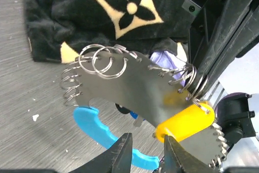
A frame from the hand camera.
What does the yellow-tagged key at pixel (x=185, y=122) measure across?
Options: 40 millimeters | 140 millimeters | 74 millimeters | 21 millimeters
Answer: 21 millimeters
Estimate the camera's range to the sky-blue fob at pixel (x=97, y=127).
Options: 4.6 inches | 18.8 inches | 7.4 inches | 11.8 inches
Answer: 7.4 inches
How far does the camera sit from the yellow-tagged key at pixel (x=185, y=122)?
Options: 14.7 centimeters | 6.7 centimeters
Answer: 14.7 centimeters
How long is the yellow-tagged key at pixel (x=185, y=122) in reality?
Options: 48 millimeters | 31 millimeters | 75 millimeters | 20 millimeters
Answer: 48 millimeters
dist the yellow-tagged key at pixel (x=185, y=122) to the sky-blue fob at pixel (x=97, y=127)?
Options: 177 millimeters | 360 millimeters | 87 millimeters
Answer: 87 millimeters
